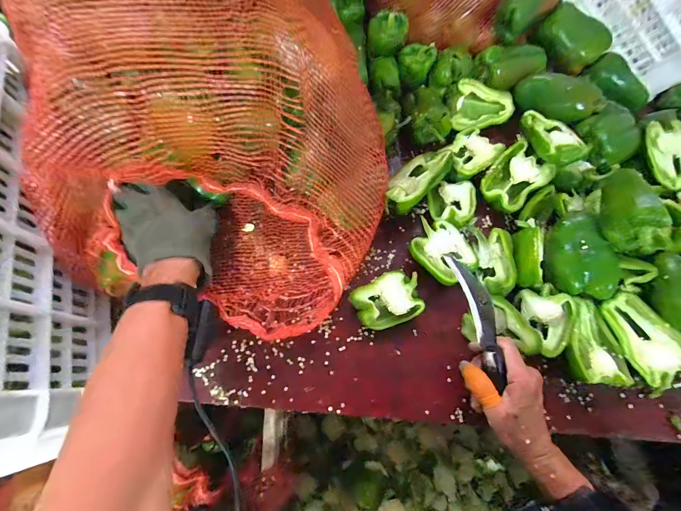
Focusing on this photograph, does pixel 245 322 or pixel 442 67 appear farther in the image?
pixel 442 67

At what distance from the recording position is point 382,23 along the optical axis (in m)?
0.513

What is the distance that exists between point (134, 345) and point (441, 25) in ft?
2.149

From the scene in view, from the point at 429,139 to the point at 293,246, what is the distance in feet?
0.935

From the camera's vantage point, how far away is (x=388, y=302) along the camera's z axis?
396 millimetres

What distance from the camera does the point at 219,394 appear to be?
0.387m

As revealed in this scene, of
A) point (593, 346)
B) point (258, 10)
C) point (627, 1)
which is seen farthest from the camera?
point (627, 1)

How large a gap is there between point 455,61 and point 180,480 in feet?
2.486

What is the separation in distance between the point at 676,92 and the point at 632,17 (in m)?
0.179

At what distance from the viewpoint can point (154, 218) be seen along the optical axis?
0.361 meters

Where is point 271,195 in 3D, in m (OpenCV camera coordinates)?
(-0.097, -0.084, 0.438)

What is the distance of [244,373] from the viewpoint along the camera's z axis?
1.307ft

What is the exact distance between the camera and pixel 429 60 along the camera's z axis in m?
0.525

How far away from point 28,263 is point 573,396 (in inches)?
25.09

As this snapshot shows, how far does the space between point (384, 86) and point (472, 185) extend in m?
0.222

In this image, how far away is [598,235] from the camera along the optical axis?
38.6cm

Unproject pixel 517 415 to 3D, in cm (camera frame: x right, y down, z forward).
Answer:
(17.9, 16.1, 31.3)

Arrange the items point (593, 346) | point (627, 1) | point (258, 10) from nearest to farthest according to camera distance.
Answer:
point (258, 10) → point (593, 346) → point (627, 1)

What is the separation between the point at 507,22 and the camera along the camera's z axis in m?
0.488

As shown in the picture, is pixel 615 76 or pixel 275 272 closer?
pixel 275 272

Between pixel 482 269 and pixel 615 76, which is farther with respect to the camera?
pixel 615 76

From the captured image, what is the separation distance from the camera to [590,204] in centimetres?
43.5

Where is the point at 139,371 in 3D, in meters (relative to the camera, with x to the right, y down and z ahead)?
(-0.155, 0.090, 0.242)
